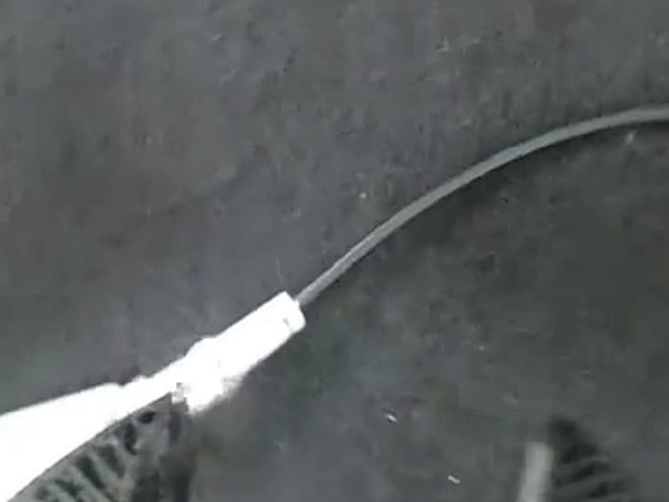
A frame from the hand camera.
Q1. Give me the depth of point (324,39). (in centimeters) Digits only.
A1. 17

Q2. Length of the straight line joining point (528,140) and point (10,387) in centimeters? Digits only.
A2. 12

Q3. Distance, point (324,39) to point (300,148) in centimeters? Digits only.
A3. 2

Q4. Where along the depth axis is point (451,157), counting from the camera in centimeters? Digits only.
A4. 17

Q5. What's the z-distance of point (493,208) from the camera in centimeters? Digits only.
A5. 17

